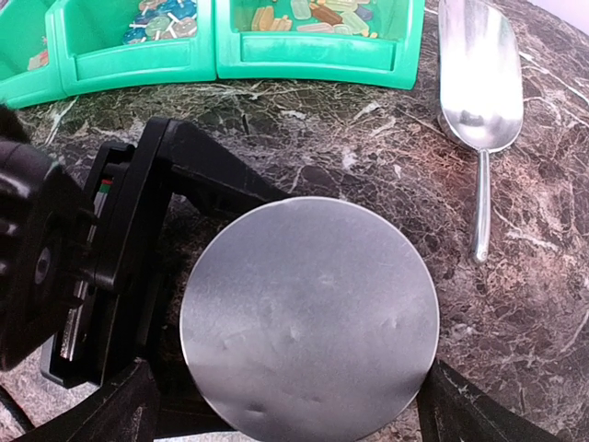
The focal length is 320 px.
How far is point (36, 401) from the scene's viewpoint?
14.2cm

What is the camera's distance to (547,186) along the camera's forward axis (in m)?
0.175

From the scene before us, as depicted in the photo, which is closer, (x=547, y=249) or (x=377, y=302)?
(x=377, y=302)

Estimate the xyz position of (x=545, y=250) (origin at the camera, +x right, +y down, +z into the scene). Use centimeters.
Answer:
(17.3, 1.9, 16.1)

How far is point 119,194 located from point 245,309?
0.061 m

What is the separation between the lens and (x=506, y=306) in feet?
0.500

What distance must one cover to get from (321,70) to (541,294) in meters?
0.197

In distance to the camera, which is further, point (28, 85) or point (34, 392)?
point (28, 85)

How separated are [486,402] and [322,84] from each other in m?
0.204

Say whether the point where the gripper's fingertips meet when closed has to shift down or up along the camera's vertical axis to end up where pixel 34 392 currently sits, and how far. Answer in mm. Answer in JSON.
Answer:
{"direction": "down", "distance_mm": 64}

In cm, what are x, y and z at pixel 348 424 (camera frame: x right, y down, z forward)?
(1.9, 6.1, 8.1)

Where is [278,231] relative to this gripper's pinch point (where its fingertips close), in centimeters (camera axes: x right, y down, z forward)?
(-0.3, -4.9, 0.6)

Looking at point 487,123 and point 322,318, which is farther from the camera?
point 487,123

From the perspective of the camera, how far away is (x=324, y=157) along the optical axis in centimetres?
18.6

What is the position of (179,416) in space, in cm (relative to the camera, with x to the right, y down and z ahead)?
(-3.9, 7.0, 9.5)

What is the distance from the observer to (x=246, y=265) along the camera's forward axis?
9.7cm

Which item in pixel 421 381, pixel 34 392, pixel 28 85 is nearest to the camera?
pixel 421 381

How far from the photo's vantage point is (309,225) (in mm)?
99

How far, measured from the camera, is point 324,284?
9.3 centimetres

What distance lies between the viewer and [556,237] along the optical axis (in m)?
0.163

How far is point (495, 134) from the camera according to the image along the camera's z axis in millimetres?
161

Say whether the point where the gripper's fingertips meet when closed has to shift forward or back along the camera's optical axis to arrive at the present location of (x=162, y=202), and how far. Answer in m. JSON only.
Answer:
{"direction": "forward", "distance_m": 0.032}

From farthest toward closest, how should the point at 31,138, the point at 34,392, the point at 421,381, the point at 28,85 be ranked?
the point at 31,138
the point at 28,85
the point at 34,392
the point at 421,381

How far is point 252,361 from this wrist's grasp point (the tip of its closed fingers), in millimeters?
15

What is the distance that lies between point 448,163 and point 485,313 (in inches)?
3.77

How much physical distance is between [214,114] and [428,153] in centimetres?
14.2

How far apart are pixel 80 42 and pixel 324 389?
10.16 inches
